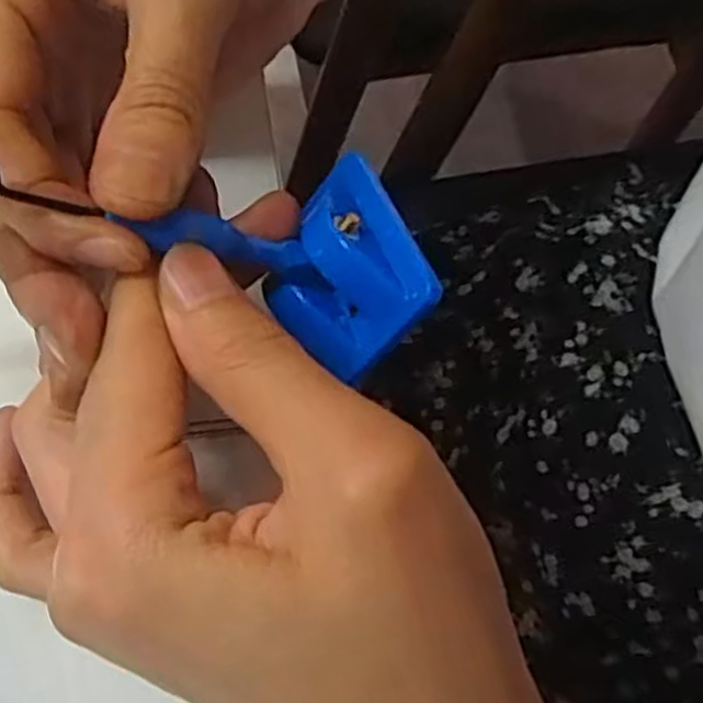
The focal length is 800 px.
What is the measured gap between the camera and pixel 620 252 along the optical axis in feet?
1.34

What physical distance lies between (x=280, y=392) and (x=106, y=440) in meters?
0.03

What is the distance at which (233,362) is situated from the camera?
0.14 m

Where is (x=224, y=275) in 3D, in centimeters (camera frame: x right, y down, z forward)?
(-2.4, -1.4, 14.7)

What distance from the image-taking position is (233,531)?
13.0 cm

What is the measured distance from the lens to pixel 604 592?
0.39 metres

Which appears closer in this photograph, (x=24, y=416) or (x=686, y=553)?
(x=24, y=416)

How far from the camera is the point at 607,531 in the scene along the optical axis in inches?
15.24

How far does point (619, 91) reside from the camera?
1.12m

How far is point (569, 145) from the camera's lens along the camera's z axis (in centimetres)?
113.7

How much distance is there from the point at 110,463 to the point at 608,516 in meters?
0.31

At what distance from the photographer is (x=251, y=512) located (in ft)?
0.43

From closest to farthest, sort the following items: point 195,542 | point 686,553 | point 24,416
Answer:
1. point 195,542
2. point 24,416
3. point 686,553

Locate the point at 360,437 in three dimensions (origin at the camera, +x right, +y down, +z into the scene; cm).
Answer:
(0.1, 1.3, 12.3)

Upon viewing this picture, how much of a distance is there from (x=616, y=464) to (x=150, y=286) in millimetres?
289

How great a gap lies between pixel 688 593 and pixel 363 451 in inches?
11.60

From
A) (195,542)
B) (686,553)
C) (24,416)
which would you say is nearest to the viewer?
(195,542)

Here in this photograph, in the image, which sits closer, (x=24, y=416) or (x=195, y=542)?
(x=195, y=542)

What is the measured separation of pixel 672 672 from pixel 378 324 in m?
0.29

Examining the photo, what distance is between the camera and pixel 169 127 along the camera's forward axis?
14.9 centimetres

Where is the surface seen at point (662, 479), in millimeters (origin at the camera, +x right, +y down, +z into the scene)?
(126, 56, 372)

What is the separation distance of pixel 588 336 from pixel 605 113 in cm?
80.0
